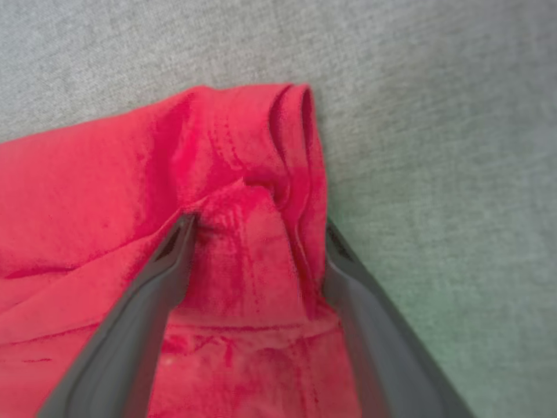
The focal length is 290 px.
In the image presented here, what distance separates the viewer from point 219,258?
93 mm

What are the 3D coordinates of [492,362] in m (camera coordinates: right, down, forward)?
(0.067, 0.049, 0.094)

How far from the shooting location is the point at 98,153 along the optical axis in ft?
0.31

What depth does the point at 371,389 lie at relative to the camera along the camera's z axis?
0.211 ft

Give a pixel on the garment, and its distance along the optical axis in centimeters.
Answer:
(53, 220), 10.3 centimeters

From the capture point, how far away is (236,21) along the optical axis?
8.5cm

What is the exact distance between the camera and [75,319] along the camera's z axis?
0.11 metres

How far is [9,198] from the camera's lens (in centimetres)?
10.3

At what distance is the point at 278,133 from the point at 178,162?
0.117ft

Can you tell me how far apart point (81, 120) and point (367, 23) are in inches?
4.06

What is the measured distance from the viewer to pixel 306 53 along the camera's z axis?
3.28 inches

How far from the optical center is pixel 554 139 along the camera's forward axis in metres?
0.08

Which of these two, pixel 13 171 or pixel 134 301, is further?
pixel 13 171

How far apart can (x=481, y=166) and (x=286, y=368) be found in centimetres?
8.5

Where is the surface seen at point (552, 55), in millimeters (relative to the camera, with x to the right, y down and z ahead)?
(69, -38, 73)

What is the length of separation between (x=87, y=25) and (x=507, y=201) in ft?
0.48

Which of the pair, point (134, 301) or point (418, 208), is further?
point (418, 208)
